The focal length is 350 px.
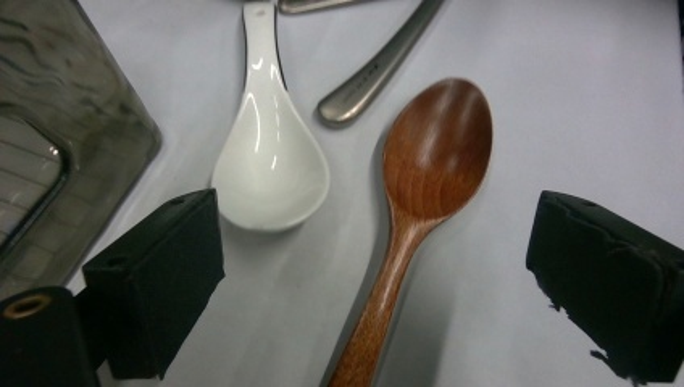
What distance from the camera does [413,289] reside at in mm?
131

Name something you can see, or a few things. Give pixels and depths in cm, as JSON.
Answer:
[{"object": "white ceramic soup spoon", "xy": [270, 152], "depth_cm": 13.9}, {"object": "brown wooden spoon", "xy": [428, 176], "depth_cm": 13.7}]

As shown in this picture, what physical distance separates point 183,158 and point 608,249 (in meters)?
0.14

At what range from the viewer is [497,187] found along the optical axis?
15.3 cm

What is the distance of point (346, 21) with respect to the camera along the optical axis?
187 mm

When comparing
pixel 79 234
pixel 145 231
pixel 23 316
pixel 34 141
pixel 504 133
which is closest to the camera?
pixel 23 316

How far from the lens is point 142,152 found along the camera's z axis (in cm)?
13.4

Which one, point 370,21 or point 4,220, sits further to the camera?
point 370,21

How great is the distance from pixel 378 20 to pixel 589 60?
4.67 inches

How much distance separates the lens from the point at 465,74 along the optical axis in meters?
0.18

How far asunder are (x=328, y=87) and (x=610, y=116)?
14.3 cm

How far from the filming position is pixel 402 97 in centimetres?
16.9

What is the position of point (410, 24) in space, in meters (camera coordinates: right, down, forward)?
(0.036, -0.090, 0.185)

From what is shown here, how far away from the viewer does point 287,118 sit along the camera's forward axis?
5.74 inches

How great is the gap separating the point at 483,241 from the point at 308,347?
0.260ft

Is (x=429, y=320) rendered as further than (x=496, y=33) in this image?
No

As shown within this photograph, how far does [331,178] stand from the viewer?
0.15m

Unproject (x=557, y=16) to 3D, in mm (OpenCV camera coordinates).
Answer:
(126, -104, 204)
